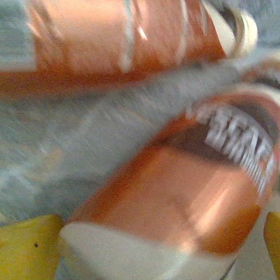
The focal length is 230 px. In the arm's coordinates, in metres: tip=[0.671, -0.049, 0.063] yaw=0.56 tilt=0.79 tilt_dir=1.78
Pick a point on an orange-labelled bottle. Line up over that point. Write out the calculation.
Orange-labelled bottle: pixel (174, 204)
Spot straight below the gripper: (162, 226)
Gap right in the picture ≈ -0.006 m, ignoring height (the point only appears right of the landing spot because of the viewpoint)
Gap up in the picture ≈ 0.009 m
Picture right, in the arm's axes = (cos(yaw), sin(yaw)) = (cos(0.56), sin(0.56)) = (0.847, 0.531)
Picture up, in the arm's axes = (-sin(yaw), cos(yaw)) = (-0.531, 0.847)
Move = gap right * picture right + gap up * picture up = -0.006 * (0.847, 0.531) + 0.009 * (-0.531, 0.847) = (-0.010, 0.004) m
New position = tip + move = (0.671, -0.049) + (-0.010, 0.004) = (0.661, -0.045) m
Distance to move = sqrt((-0.010)^2 + 0.004^2) = 0.011 m
Lined up already (within 0.02 m)? 0.011 < 0.02, so yes
